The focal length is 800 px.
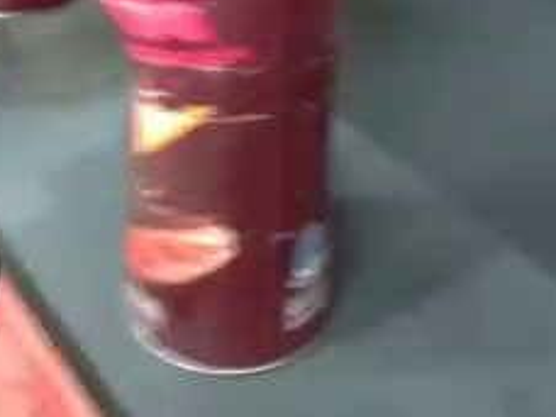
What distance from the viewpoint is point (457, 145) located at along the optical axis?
0.321m

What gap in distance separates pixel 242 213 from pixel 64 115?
0.147 meters

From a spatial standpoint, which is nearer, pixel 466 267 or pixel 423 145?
pixel 466 267

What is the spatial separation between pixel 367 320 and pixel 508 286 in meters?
0.051

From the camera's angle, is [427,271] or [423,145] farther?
[423,145]

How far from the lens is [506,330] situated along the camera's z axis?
25.6 centimetres

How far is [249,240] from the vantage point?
0.213 m

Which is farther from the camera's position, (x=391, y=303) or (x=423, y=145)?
(x=423, y=145)

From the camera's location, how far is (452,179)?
308mm

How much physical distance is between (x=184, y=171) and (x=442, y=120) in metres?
0.160

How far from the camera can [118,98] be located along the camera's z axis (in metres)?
0.335

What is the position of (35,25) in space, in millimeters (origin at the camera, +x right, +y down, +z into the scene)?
(-112, -84, 371)

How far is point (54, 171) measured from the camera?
0.994 ft

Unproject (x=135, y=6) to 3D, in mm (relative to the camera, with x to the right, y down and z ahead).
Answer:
(-31, -44, 178)

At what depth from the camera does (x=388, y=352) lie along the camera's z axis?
249 millimetres

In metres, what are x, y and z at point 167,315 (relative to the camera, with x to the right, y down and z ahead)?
(-0.033, 0.032, 0.231)

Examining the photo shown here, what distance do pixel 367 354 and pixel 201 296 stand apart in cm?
6.0

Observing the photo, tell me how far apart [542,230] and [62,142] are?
18.5 centimetres

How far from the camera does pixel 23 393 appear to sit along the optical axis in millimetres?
236

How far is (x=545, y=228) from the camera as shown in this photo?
290 mm

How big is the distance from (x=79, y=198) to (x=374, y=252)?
0.109m
